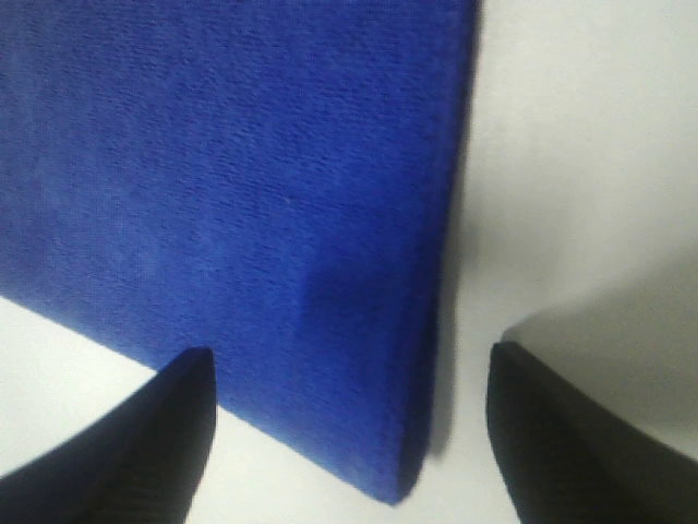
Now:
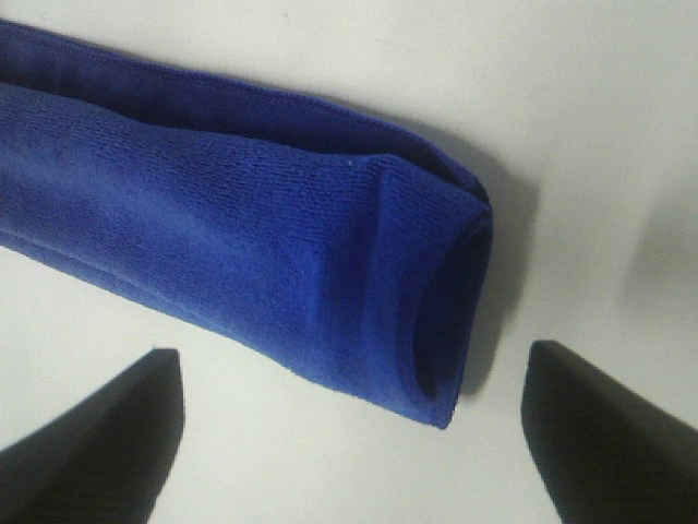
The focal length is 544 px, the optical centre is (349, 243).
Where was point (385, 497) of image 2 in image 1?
[344, 500]
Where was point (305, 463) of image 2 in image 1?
[248, 458]
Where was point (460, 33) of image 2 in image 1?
out of view
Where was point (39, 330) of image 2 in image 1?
out of view
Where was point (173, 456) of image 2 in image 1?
on the gripper
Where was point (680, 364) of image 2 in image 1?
out of view
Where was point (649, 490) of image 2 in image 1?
on the gripper
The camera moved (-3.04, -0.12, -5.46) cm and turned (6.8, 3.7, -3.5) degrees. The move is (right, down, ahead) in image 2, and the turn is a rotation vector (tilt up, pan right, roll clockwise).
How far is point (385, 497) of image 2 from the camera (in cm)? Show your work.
Same point in image 1: (344, 500)
Lens distortion: small
Corrected for the turn = (344, 500) rotated by (-6.8, -3.7, 3.5) degrees = (288, 583)
Shift in x = 288 - 385 = -97 px
Pixels from centre = 288 - 349 = -61 px
Depth = (focal length * move right - pixels from centre * move ahead) / shift = (544 * (-3.04) - (-61) * (-5.46)) / (-97) = (-1653.76 - 333.06) / (-97) = -1986.82 / (-97) = 20.5 cm
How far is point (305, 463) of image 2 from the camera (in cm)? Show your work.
Same point in image 1: (248, 458)
Lens distortion: small
Corrected for the turn = (248, 458) rotated by (-6.8, -3.7, 3.5) degrees = (188, 532)
Shift in x = 188 - 305 = -117 px
Pixels from centre = 188 - 349 = -161 px
Depth = (focal length * move right - pixels from centre * move ahead) / shift = (544 * (-3.04) - (-161) * (-5.46)) / (-117) = (-1653.76 - 879.06) / (-117) = -2532.82 / (-117) = 21.6 cm
